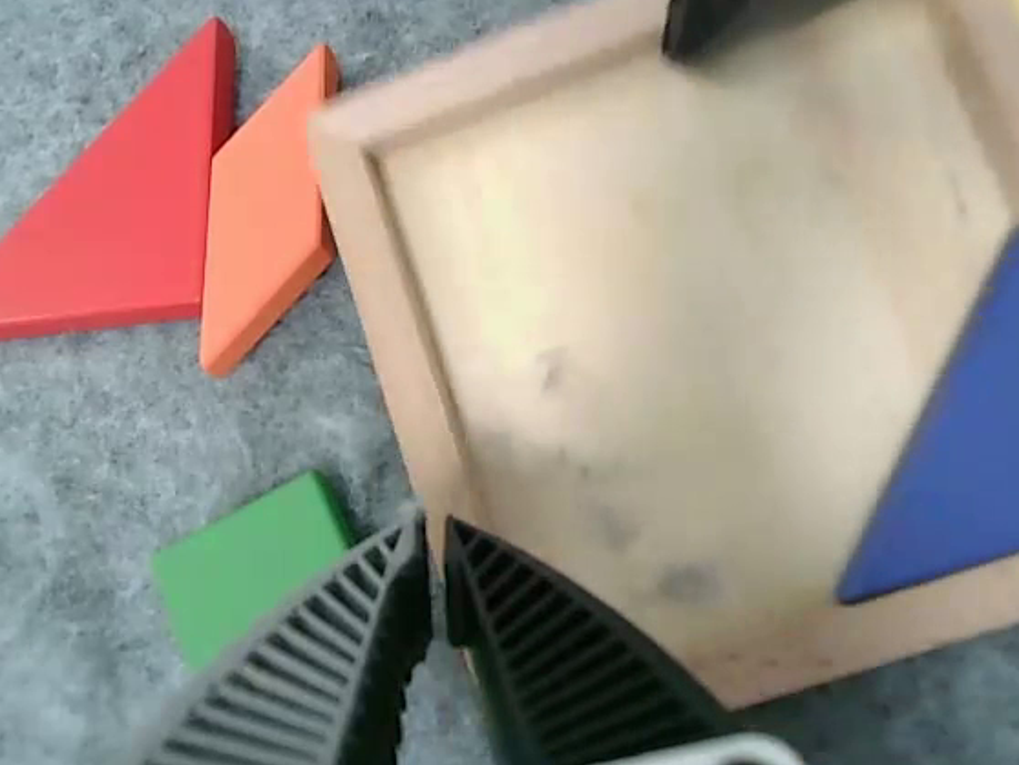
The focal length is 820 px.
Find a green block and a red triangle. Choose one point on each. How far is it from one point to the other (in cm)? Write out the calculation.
Green block: at (225, 576), depth ≈ 14.7 cm
Red triangle: at (106, 252), depth ≈ 17.0 cm
Gap in the image plane ≈ 6.9 cm
Depth gap = 17.0 - 14.7 = 2.3 cm
Distance = √(gap in the image plane² + depth gap²) = √(6.9² + 2.3²) = 7.3 cm
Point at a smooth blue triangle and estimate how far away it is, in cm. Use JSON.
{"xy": [992, 481], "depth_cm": 13.1}
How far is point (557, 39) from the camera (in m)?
0.154
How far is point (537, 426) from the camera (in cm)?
14.9
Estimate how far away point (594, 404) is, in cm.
14.8
